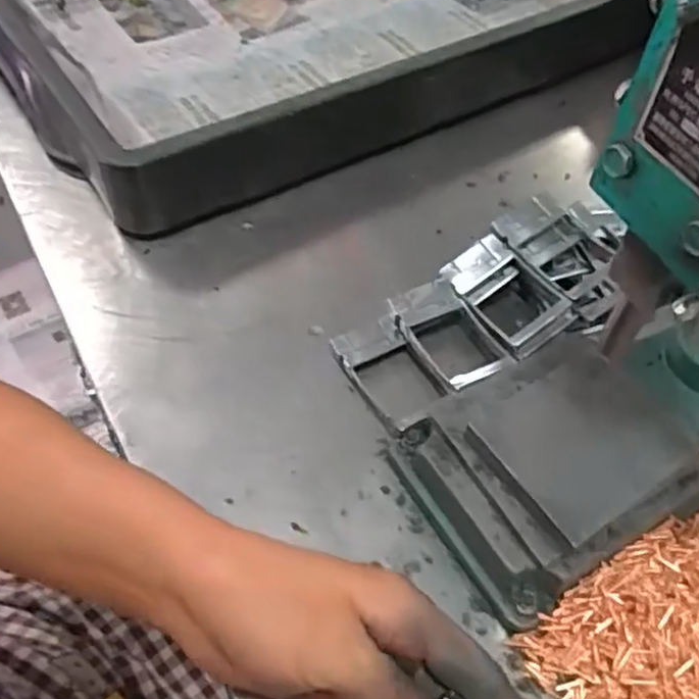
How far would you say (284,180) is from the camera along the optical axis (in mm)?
454

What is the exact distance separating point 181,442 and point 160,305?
0.09 meters

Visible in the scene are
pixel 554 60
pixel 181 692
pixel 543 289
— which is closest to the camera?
pixel 543 289

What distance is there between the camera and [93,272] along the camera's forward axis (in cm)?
42.5

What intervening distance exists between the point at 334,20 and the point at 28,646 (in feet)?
1.60

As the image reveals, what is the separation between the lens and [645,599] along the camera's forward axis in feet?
1.00

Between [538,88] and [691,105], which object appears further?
[538,88]

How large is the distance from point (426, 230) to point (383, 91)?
0.303ft

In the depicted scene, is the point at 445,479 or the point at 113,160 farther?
the point at 113,160

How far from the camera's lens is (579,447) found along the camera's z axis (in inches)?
12.07

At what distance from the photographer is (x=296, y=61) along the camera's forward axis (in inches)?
21.05

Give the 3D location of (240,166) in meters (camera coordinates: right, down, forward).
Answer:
(-0.064, -0.109, 0.432)

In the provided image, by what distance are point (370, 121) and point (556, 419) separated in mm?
248

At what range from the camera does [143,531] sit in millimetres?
261

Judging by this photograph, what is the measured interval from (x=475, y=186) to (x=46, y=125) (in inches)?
10.97

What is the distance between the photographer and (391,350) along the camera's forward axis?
1.261 feet

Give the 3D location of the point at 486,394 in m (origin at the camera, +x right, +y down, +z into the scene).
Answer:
(0.066, 0.022, 0.335)

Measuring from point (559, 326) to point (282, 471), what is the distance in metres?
0.17

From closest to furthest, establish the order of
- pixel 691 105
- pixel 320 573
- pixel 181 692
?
1. pixel 691 105
2. pixel 320 573
3. pixel 181 692

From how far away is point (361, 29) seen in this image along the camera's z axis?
559 millimetres

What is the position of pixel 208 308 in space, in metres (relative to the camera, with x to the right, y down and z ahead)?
(-0.079, -0.023, 0.410)

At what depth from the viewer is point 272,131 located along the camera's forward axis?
1.407 feet

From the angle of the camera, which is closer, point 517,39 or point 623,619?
point 623,619
